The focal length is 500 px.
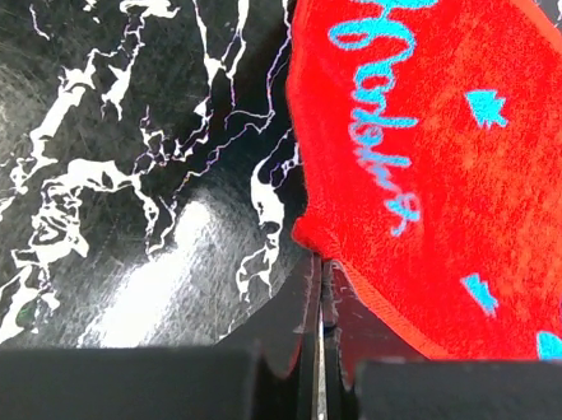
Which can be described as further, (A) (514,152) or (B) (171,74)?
(A) (514,152)

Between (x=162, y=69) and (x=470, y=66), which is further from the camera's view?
(x=470, y=66)

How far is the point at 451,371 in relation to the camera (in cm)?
3.2

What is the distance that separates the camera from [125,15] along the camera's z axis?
21.7cm

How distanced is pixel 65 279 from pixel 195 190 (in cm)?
6.8

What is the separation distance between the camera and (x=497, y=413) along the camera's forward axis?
0.03 metres

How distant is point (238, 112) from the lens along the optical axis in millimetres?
241

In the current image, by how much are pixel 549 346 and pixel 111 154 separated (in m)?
0.31

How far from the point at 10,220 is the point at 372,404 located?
209 mm

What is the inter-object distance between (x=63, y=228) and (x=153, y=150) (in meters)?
0.05

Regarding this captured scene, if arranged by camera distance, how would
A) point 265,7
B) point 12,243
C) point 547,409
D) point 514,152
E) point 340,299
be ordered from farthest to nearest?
point 514,152 > point 265,7 > point 12,243 > point 340,299 > point 547,409

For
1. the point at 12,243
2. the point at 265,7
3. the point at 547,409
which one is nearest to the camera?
the point at 547,409

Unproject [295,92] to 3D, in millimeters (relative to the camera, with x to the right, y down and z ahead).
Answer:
(7, -59, 247)

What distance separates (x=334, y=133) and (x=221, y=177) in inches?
2.51

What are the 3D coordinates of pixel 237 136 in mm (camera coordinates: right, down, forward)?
(-20, -35, 242)

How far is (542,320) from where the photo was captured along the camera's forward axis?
0.33 meters

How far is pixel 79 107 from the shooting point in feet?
0.71

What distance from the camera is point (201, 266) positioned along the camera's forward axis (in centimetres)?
24.5

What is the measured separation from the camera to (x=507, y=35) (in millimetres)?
290

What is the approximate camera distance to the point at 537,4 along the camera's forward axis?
0.30m

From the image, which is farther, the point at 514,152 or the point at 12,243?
the point at 514,152

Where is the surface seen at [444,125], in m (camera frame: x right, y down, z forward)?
(0.096, -0.050, 0.283)

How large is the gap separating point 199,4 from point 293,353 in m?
0.19
